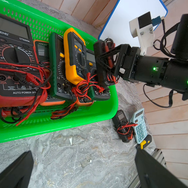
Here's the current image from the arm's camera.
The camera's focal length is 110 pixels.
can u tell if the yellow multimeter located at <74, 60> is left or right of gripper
left

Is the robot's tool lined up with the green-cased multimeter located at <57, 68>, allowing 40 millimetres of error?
no

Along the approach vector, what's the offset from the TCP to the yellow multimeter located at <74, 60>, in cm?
approx. 19.5 centimetres

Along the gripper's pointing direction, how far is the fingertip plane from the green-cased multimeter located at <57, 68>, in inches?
approx. 7.6 inches

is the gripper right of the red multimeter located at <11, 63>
yes

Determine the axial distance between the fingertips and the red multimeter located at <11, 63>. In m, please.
approx. 0.127 metres

